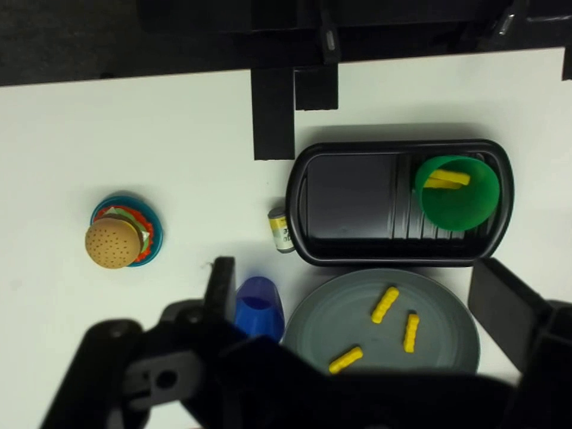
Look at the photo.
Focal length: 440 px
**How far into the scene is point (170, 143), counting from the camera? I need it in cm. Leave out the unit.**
54.3

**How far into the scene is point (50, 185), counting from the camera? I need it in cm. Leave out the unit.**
56.9

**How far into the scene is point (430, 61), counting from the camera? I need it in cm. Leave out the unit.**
49.3

